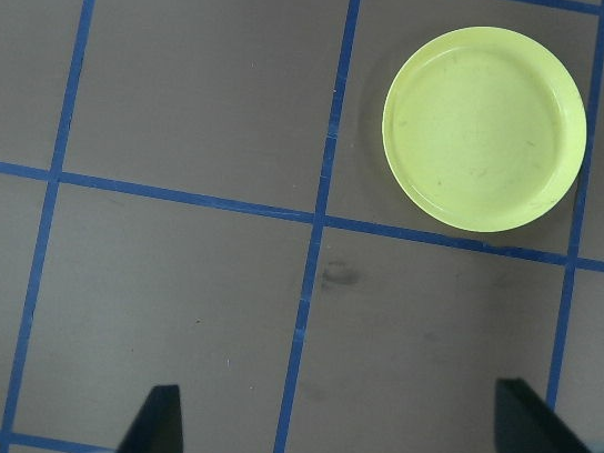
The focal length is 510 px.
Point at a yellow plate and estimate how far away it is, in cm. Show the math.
Pixel: (484, 123)
Opposite edges: (412, 56), (557, 201)
Span in the image = √((557 − 412)² + (201 − 56)²) = 205 px
Physical span ≈ 18.4 cm
Depth = focal length × physical span ÷ span in the image = 510 × 18.4 ÷ 205 = 45.8 cm
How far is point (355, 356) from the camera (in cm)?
46.7
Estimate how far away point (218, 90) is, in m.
0.47
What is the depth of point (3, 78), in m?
0.47
